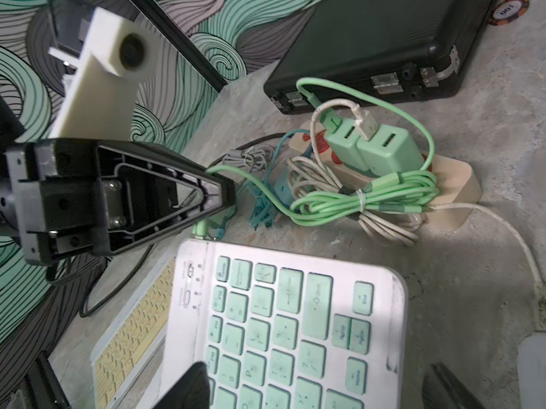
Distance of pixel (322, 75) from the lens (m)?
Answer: 0.384 m
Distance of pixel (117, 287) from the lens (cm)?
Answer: 58.6 cm
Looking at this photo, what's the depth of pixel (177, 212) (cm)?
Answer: 19.6 cm
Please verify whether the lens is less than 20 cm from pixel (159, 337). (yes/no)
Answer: no
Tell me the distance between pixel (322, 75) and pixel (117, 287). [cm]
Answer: 49.4 cm
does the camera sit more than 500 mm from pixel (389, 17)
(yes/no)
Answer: no
